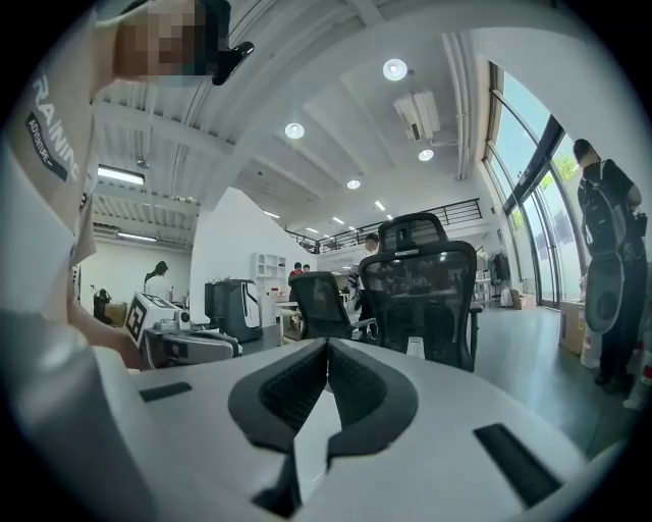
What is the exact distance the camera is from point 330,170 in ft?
19.253

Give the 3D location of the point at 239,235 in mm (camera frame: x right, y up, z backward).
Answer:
(-2225, 685, -3518)

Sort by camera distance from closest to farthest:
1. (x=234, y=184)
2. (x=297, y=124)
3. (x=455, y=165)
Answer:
(x=297, y=124)
(x=455, y=165)
(x=234, y=184)

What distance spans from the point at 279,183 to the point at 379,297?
7087 mm

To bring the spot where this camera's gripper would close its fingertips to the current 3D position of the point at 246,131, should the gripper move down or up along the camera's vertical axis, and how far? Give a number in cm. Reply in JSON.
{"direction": "up", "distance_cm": 147.4}

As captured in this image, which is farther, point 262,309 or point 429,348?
point 262,309

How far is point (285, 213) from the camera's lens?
26.550 feet

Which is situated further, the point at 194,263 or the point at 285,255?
the point at 285,255

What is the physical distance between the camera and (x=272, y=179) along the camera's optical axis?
6026 mm

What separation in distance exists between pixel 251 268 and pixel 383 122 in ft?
19.182

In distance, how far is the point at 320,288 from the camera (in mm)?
933

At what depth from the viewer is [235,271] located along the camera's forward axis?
10.604 feet

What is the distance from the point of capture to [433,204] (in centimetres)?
497.4

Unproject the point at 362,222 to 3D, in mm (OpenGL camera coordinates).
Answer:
(1491, 1768, -6680)

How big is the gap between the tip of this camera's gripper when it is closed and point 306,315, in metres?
1.149

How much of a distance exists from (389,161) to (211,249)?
677.8cm

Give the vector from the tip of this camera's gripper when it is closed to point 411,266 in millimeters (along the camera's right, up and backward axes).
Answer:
(359, 35, -508)

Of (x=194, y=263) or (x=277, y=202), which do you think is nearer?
(x=194, y=263)

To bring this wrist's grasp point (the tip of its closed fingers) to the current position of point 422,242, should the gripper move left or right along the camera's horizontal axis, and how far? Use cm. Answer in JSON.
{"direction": "right", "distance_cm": 38.4}

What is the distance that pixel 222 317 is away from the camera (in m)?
2.097

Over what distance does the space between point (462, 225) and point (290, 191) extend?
25.124ft

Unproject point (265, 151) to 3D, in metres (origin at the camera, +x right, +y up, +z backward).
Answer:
(-2.299, 4.027, -4.652)

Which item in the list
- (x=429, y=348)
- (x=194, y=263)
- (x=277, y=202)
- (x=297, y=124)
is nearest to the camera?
(x=429, y=348)

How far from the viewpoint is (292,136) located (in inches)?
139.90

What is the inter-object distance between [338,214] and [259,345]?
6.264 meters

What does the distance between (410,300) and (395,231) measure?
1.033ft

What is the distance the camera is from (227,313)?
2084mm
